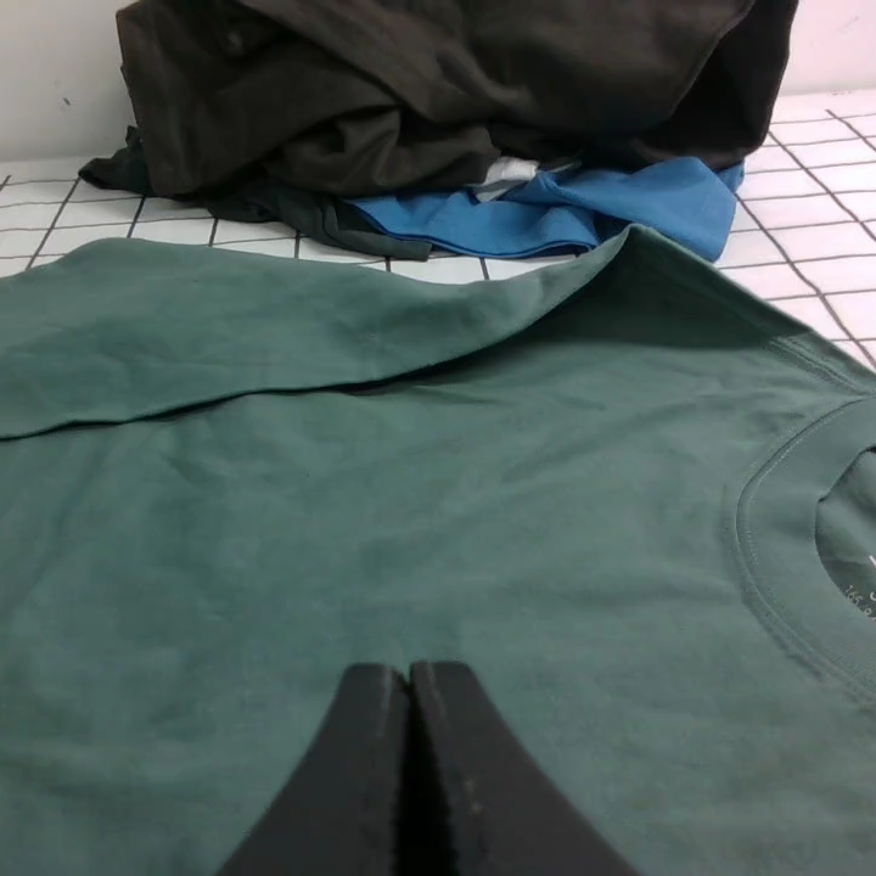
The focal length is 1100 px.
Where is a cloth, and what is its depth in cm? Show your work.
Pixel: (568, 211)
Edges: (353, 203), (734, 209)
Size in pixels = √((734 − 353)² + (209 − 203)²) = 381 px
Physical size ≈ 19.6 cm
Distance from the camera = focal length × physical size ÷ size in pixels = 1100 × 19.6 ÷ 381 = 56.6 cm
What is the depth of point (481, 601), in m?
0.354
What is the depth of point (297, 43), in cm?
59.4
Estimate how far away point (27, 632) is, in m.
0.357
